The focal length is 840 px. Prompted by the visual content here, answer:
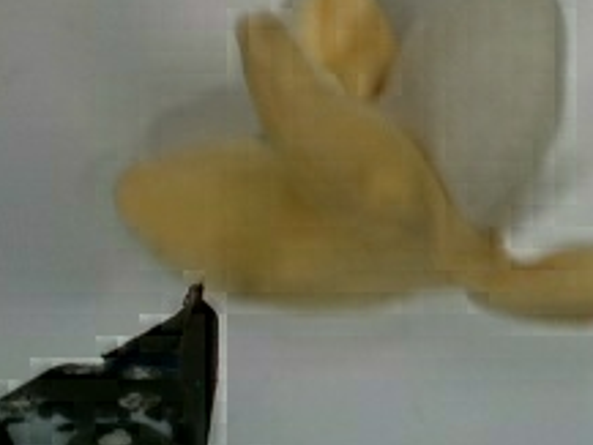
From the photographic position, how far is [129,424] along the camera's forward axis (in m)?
0.106

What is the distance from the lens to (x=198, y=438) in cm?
12.4

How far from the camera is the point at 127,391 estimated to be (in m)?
0.117

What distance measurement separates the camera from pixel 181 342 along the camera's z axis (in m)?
0.134
